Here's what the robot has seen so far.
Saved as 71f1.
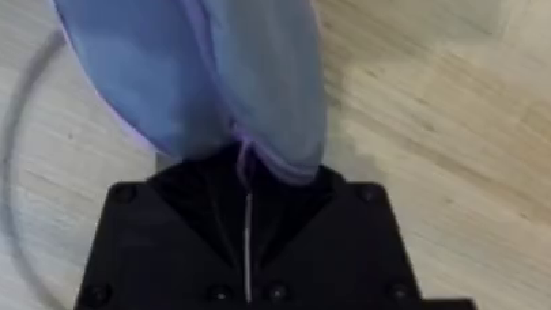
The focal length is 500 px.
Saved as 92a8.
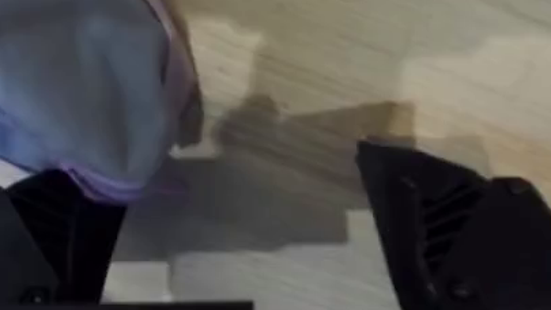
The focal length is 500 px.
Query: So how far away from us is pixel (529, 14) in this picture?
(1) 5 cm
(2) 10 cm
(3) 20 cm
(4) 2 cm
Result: (3)
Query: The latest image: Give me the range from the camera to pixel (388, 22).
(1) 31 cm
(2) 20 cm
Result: (2)
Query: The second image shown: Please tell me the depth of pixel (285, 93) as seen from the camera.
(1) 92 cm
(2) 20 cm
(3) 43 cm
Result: (2)
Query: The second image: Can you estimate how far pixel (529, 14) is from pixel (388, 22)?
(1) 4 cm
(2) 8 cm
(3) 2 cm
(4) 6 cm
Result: (4)
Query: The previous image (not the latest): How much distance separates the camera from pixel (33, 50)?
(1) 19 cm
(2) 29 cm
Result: (1)
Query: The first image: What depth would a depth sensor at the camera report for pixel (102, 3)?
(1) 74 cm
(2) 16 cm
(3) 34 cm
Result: (2)
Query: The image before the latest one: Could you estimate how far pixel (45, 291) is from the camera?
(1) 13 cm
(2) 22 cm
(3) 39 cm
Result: (2)
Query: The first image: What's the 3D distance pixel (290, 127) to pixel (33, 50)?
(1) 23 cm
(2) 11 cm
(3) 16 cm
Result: (2)
